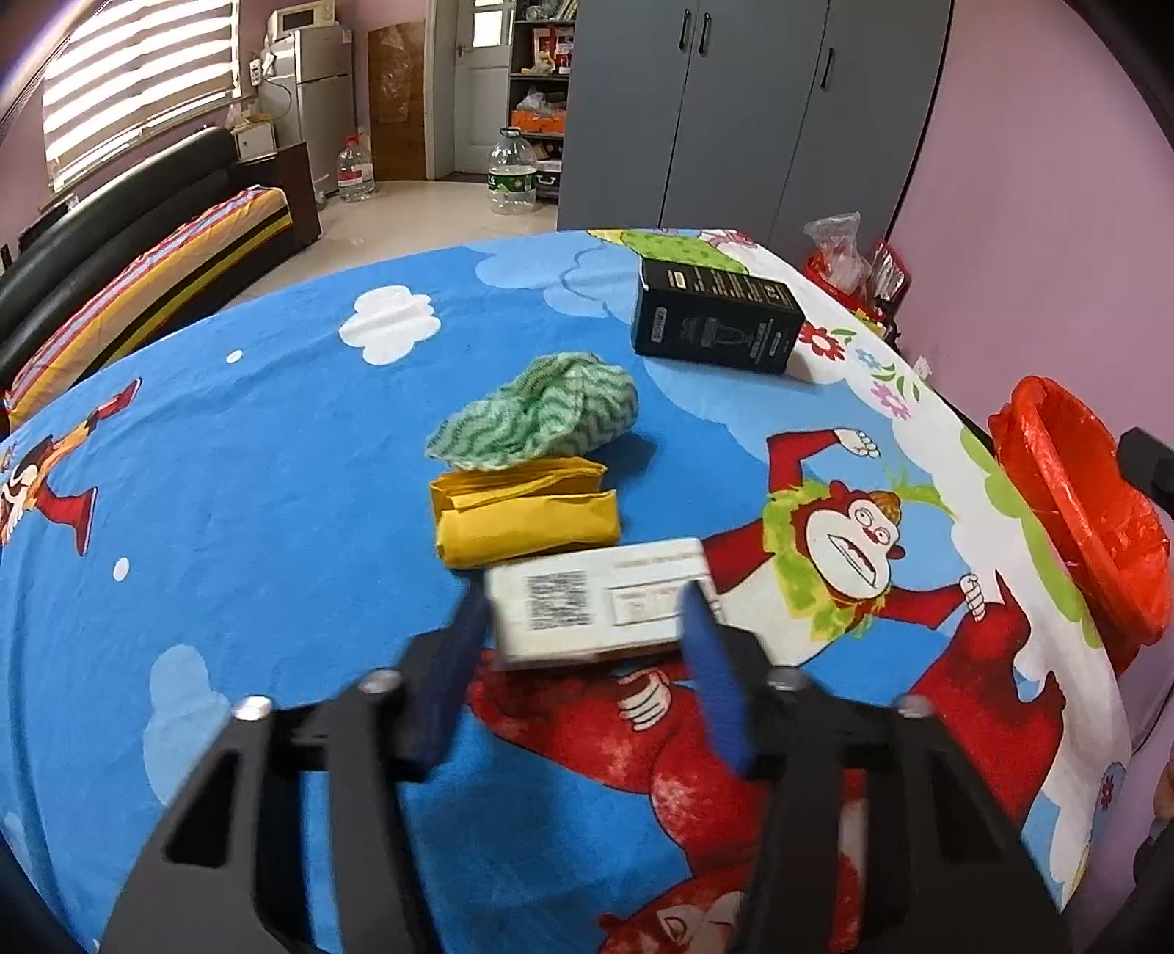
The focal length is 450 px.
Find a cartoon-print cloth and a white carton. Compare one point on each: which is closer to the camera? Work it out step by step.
Cartoon-print cloth: pixel (221, 478), depth ~ 15.6 cm
White carton: pixel (602, 602), depth ~ 12.4 cm
Comparison: 12.4 < 15.6
Closer to the camera: white carton
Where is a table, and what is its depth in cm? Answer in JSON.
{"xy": [257, 456], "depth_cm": 16.6}
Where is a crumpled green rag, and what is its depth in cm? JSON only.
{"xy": [544, 412], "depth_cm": 14.7}
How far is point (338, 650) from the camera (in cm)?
12.2
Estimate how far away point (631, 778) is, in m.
0.107
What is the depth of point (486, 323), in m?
0.232
